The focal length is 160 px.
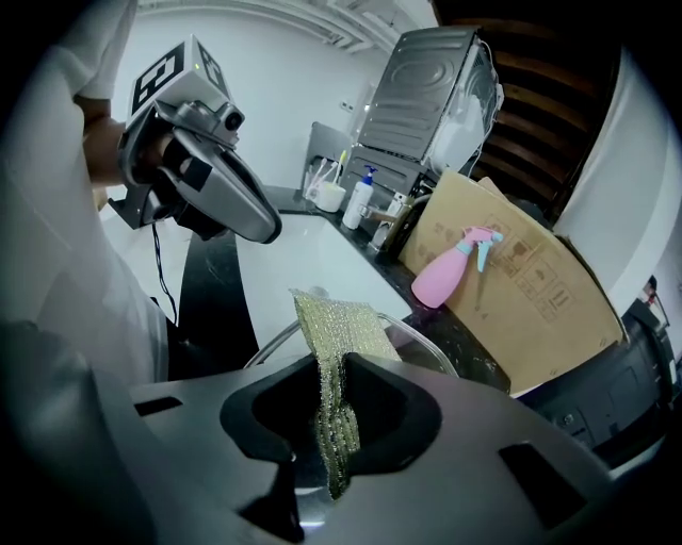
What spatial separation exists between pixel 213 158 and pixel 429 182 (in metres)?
0.841

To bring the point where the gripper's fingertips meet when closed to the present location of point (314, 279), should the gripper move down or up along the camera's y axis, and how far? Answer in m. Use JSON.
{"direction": "up", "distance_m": 0.041}

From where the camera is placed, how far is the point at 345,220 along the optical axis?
53.0 cm

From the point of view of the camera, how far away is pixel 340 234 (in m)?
0.493

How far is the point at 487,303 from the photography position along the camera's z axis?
10.79 inches

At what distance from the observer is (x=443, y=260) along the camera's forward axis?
1.001ft

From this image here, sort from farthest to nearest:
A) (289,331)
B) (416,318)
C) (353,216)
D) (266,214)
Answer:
(353,216)
(416,318)
(289,331)
(266,214)

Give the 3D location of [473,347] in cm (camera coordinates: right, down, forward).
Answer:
(29.9, 16.5, 27.7)

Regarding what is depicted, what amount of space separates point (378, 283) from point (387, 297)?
0.141ft

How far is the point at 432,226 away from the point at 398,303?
217 mm

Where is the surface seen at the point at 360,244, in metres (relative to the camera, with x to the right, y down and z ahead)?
(0.065, -0.086, 0.467)

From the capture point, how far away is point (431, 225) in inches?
14.46

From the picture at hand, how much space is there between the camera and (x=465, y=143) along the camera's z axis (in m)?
0.522

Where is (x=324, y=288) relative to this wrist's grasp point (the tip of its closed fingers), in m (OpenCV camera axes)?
(-0.019, -0.024, 0.185)

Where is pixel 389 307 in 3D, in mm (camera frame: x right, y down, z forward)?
(102, 68, 311)

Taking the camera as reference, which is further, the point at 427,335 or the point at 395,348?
the point at 427,335

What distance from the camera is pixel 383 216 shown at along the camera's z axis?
361 millimetres

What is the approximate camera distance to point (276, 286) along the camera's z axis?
9.95 inches

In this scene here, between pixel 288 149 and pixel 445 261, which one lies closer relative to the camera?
pixel 445 261

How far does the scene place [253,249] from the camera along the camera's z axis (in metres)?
0.304

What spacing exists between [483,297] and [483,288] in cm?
1.9

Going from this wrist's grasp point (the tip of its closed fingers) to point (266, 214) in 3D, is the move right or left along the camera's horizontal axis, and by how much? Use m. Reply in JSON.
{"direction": "left", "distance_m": 0.044}

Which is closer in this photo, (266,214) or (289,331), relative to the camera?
(266,214)

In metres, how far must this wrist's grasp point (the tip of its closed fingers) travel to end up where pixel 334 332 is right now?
0.013

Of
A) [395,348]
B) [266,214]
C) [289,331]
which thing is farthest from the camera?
[395,348]

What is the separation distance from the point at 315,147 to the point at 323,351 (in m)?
2.277

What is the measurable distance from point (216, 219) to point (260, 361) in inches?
5.53
